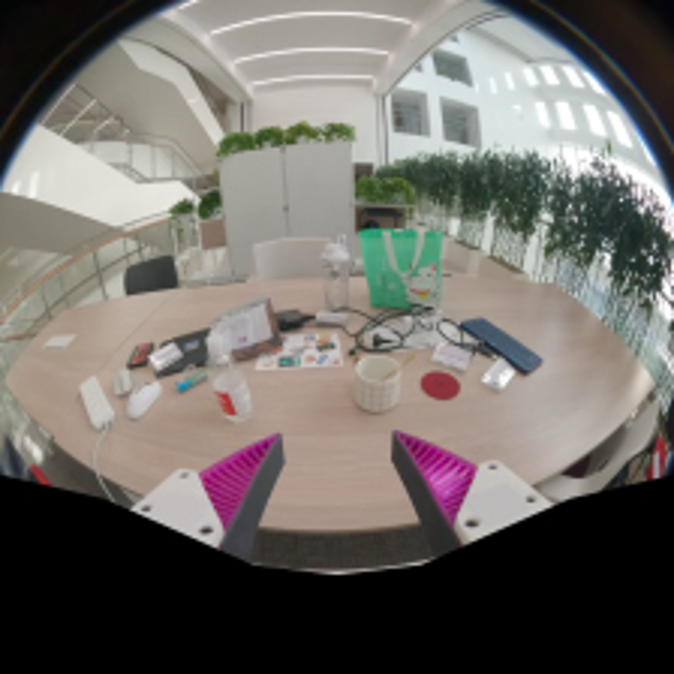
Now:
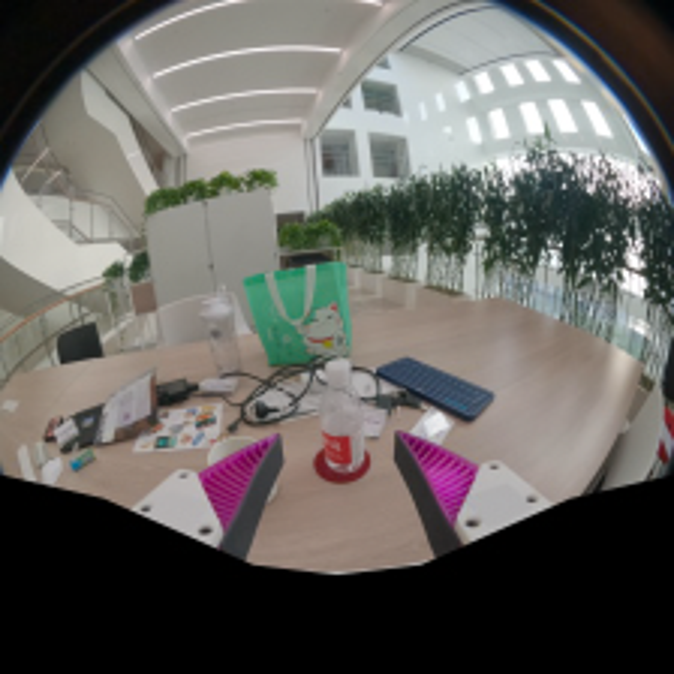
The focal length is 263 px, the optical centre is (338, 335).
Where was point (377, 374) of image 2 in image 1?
[461, 327]
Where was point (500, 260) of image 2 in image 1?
[560, 249]
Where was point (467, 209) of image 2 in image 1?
[536, 193]
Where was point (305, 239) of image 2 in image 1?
[380, 193]
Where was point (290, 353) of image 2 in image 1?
[393, 299]
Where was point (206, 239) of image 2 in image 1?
[282, 183]
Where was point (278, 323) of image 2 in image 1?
[386, 273]
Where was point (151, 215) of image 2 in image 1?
[226, 157]
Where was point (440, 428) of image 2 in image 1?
[506, 373]
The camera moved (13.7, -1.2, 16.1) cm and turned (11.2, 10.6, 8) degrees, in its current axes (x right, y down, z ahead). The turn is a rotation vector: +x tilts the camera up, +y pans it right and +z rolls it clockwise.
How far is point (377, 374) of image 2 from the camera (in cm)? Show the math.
Same point in image 1: (461, 327)
Lens distortion: too large to triangulate
Depth by eye ≈ 61.1 cm
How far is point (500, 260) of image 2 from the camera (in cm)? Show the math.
Same point in image 1: (560, 249)
Lens distortion: too large to triangulate
Depth by eye ≈ 210.6 cm
